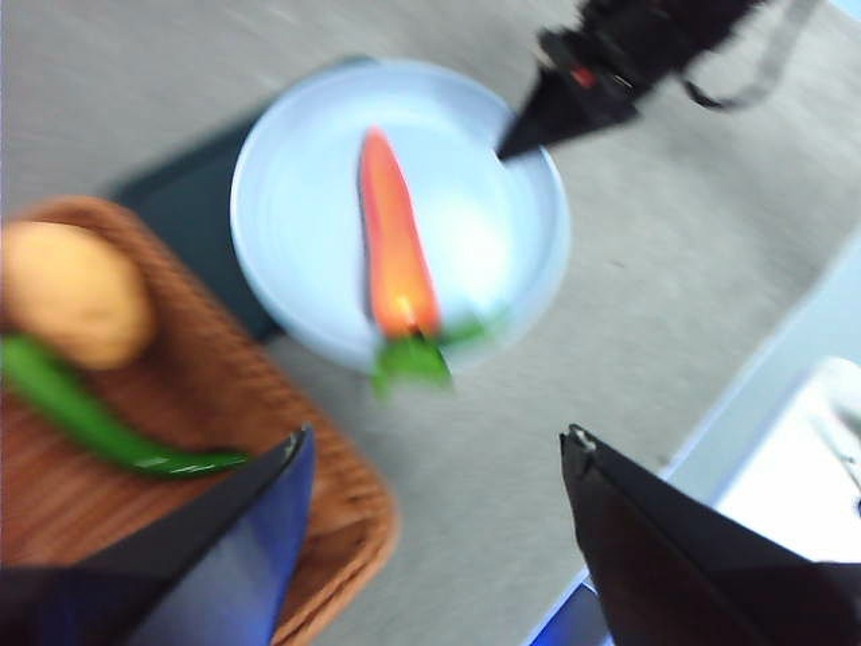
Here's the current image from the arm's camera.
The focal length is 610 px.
Find the left/right offset of the brown wicker basket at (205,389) relative to the tips of the gripper.

146 millimeters to the left

Sideways adjustment for the green pepper at (41,377)?

225 millimeters to the left

Would you need to slide right to line up with the carrot? Return a boolean.

false

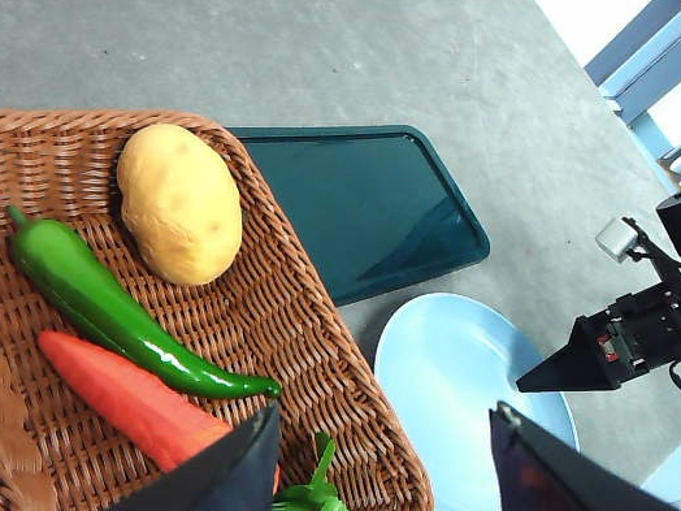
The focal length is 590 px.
Find the left/right offset of the brown wicker basket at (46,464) relative to the tips of the gripper.

159 millimeters to the left

Sideways adjustment for the carrot at (164,425)?

107 millimeters to the left

Would you need to slide right to line up with the green pepper at (52,254)? Return a boolean.

false

